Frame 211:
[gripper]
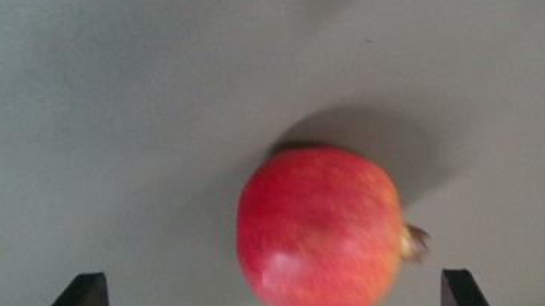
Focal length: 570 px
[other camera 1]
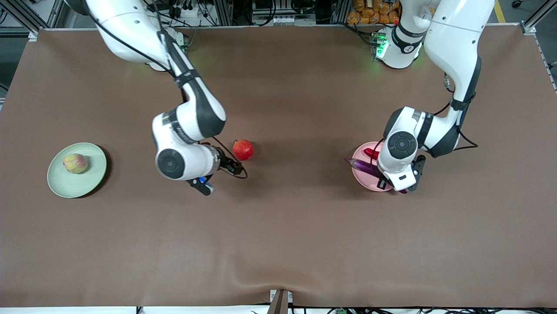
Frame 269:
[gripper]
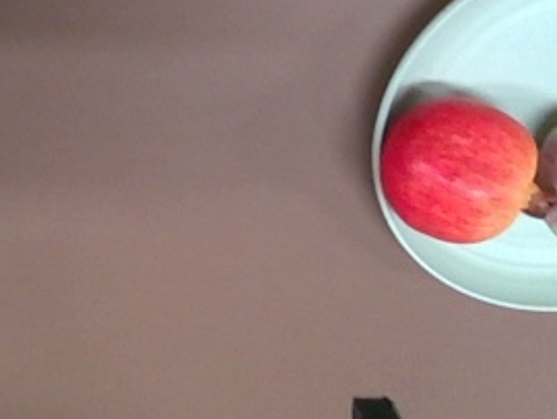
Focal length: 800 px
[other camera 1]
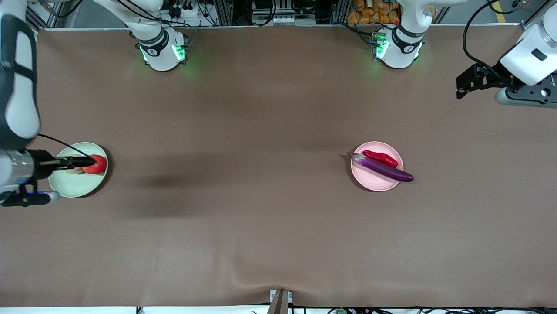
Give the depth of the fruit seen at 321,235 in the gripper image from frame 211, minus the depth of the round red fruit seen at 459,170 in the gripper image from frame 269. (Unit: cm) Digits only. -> -16.7
